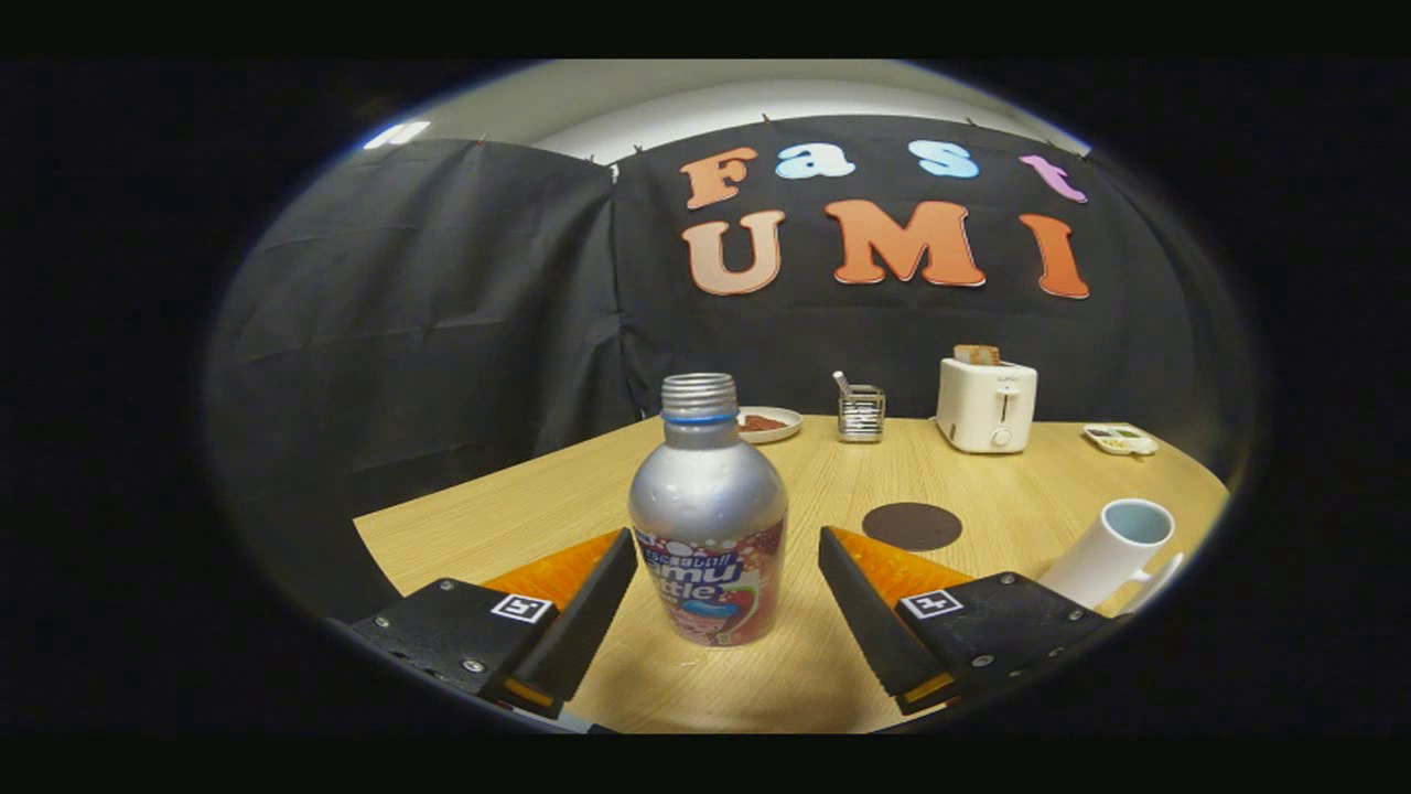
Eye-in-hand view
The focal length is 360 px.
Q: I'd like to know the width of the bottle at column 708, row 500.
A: It measures about 69 mm.
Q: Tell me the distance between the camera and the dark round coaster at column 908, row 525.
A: Close to 301 mm.
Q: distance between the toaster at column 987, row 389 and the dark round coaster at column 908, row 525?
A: About 295 mm, straight-line.
